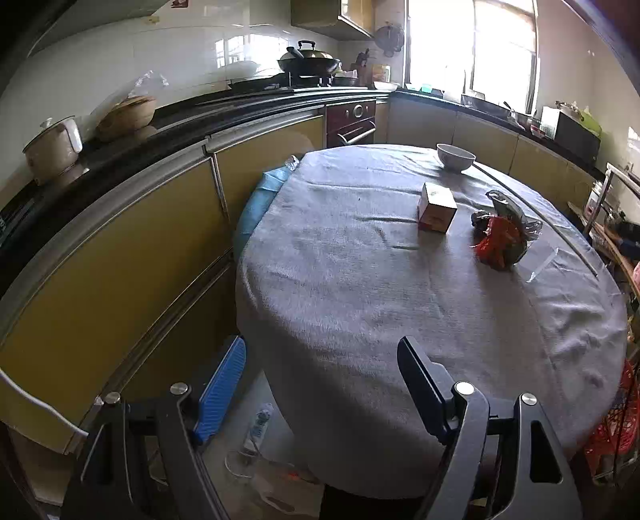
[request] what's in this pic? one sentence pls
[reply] A kitchen seen past black gripper jaws, with a cloth-covered table holding a bowl, a small box and a crumpled plastic bag, and yellow cabinets under a dark counter behind it.
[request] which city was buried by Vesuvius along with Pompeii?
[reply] Herculaneum was buried in the same eruption in 79 AD.
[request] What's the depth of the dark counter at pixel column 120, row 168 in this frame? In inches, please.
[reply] 7.9 inches
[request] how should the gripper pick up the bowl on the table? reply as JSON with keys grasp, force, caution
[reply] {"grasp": "pinch the rim with one finger inside and one outside", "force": "gentle", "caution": "it sits close to the far edge of the table and may be breakable, so don't push it outward"}
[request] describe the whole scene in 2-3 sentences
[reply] It's a kitchen with yellow cabinets and a dark counter curving around the room, with a black pan on the stove and a bright window at the back. A rounded table under a grey cloth fills the middle, with a bowl, a small box and a plastic bag with something red on it. Black gripper parts show along the bottom edge.
